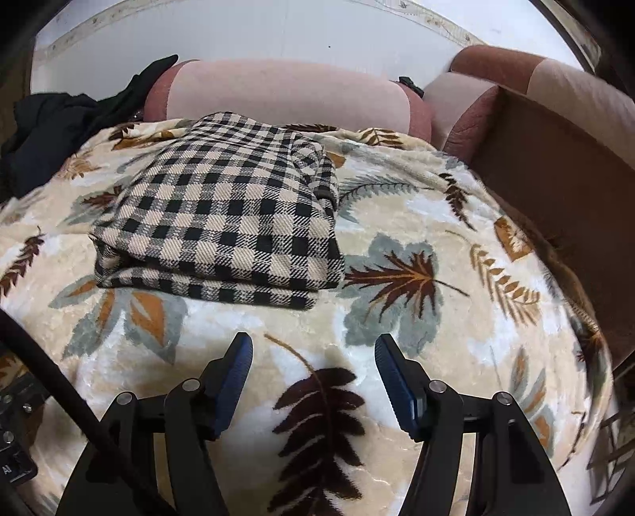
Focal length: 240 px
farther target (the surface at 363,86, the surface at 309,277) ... The surface at 363,86.
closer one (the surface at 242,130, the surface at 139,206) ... The surface at 139,206.
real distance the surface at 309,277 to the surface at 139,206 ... 15.0 centimeters.
